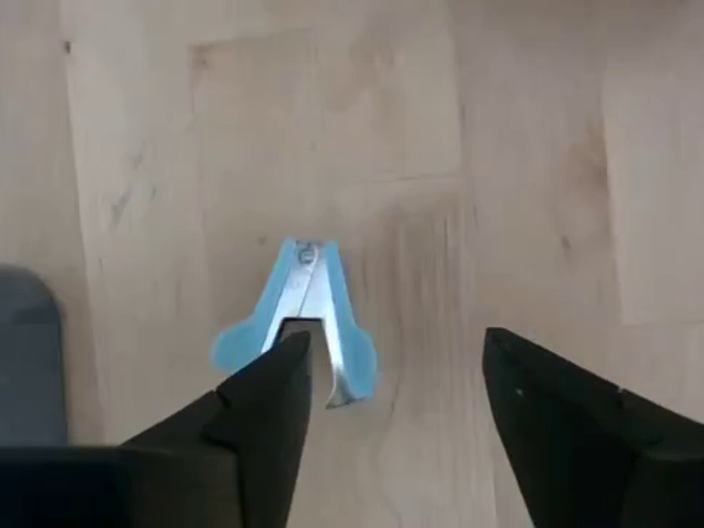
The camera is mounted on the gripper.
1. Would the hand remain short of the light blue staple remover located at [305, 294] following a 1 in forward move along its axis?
Yep.
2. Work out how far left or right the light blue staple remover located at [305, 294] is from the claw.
2.5 cm to the left.
